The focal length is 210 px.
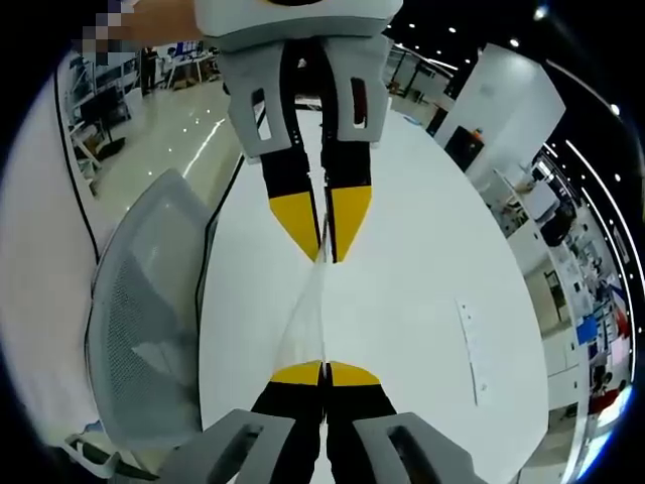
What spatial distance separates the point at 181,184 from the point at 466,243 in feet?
2.727

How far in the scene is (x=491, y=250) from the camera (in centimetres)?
66.5

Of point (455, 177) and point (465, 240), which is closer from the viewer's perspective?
point (465, 240)

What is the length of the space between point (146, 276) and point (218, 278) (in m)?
0.137

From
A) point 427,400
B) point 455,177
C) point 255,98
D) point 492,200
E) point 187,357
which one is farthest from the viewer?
point 492,200

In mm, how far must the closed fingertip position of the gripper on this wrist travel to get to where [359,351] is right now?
255

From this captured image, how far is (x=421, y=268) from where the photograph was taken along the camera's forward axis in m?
0.497

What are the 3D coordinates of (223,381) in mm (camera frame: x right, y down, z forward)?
(-156, 190, 267)

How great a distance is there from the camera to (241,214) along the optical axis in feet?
1.446

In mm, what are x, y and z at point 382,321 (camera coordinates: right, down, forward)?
(116, 120, 394)

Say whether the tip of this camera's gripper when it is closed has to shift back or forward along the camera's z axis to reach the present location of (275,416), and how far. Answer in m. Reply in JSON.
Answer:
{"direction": "back", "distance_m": 0.072}

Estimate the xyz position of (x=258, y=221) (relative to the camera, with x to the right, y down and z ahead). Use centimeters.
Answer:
(-14.0, -8.3, 44.2)

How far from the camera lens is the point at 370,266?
45.7 cm

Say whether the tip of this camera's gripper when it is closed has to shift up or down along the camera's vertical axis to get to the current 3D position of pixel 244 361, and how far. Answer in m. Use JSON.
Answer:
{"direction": "down", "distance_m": 0.106}

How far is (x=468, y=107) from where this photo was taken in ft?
6.130

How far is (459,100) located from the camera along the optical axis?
1978 millimetres

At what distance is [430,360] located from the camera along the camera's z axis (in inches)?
14.60

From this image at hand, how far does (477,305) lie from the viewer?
488 millimetres

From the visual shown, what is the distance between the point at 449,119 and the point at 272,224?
330.2cm

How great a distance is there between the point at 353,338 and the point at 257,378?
18.0 cm

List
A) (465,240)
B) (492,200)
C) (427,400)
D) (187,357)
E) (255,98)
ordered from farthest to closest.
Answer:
(492,200) → (465,240) → (427,400) → (187,357) → (255,98)

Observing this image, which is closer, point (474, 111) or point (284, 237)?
point (284, 237)

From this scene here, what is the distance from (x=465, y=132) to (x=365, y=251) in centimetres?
267.4

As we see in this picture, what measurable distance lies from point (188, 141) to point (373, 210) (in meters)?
2.684

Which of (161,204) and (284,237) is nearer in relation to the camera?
(161,204)

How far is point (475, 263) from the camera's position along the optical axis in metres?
0.582

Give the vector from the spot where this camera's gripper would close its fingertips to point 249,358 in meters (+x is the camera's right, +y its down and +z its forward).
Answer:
(-0.128, 0.102, 0.172)
